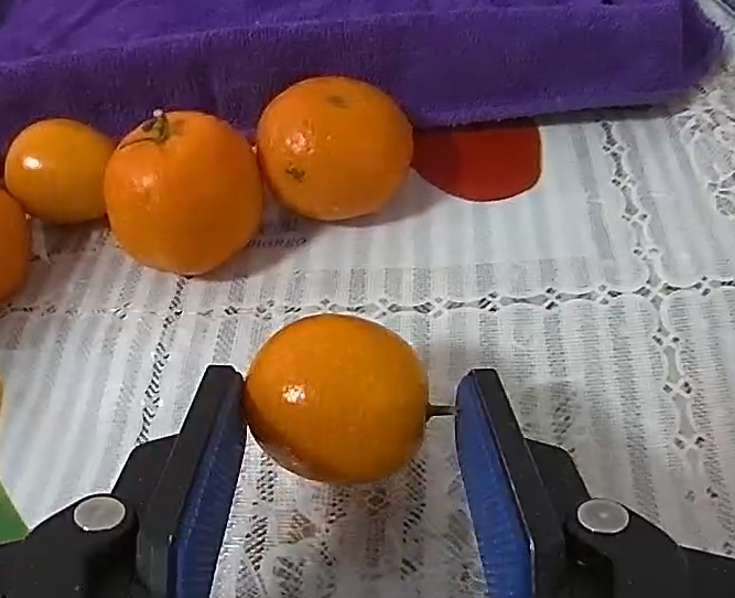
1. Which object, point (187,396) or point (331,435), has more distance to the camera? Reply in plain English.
Point (187,396) is deeper.
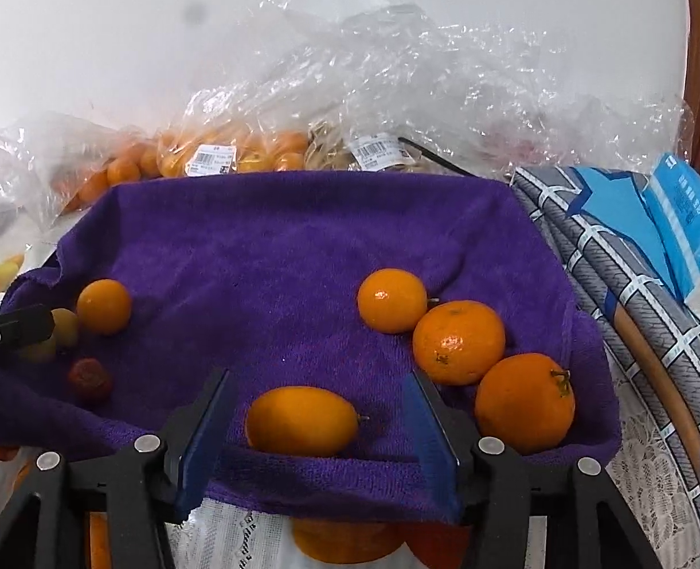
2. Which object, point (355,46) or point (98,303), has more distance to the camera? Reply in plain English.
Point (355,46) is deeper.
